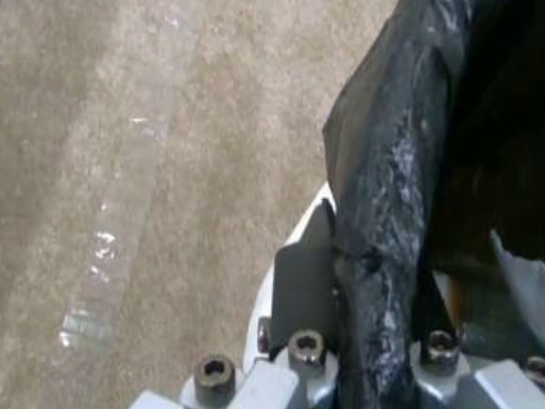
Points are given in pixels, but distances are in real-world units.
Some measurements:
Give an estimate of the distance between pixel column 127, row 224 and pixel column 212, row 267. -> 10.0 cm
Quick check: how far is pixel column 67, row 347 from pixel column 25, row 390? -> 4.6 cm
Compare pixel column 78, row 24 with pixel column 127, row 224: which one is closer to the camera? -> pixel column 127, row 224
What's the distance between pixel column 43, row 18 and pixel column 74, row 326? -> 31.0 cm
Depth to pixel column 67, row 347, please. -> 46.1 cm
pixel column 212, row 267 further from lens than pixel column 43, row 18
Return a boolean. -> false
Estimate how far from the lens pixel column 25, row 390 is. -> 43.9 cm
